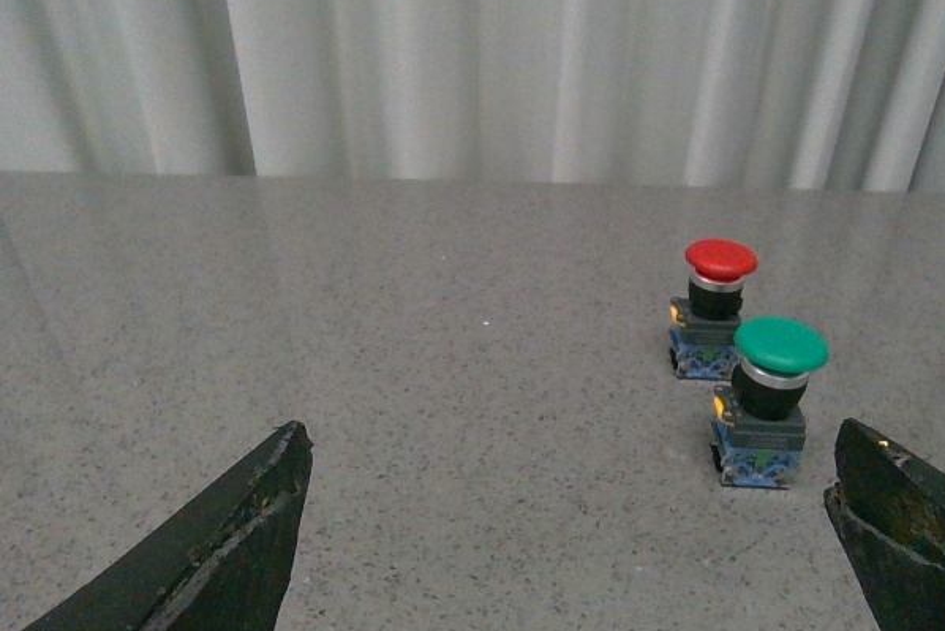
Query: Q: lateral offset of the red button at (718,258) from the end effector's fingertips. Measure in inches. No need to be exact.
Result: right: 4
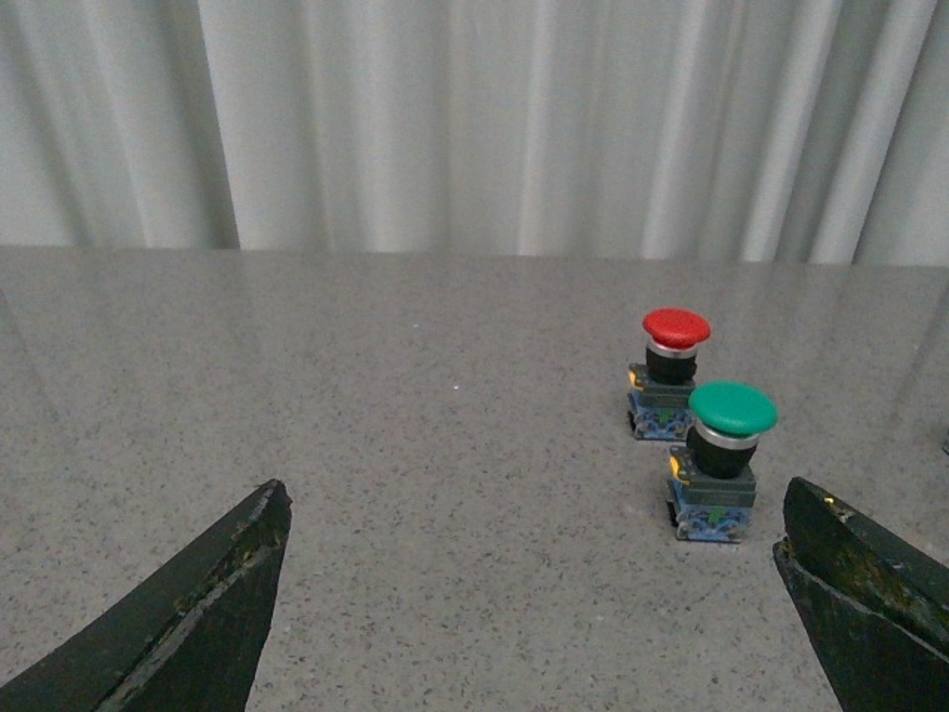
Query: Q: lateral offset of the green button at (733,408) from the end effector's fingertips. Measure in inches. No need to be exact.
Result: right: 4
